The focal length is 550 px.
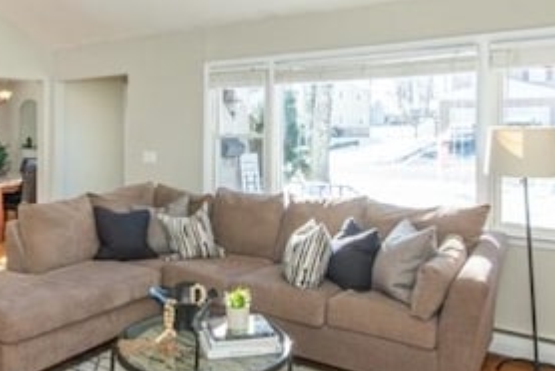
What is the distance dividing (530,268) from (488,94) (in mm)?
1124

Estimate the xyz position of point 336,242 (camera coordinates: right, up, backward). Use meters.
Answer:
(0.34, -0.34, -3.64)

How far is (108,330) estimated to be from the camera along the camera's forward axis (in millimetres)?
3453

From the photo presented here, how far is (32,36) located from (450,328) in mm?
4879

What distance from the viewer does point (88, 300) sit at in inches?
127

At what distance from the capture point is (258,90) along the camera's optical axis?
478 centimetres

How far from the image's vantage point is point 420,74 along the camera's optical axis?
4.01m

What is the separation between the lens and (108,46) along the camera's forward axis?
17.9ft

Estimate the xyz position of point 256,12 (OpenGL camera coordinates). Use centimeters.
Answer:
(-19, 145, -446)

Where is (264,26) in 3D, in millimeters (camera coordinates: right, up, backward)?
(-130, 1368, -4586)

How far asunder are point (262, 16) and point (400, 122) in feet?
4.71

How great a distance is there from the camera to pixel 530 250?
347cm

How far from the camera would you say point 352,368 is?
330 centimetres

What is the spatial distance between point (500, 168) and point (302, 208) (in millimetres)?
1443

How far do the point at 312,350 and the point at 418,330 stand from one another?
2.22 feet

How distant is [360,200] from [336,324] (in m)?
1.05

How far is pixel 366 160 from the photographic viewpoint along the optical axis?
438 centimetres

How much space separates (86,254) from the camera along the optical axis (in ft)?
12.9
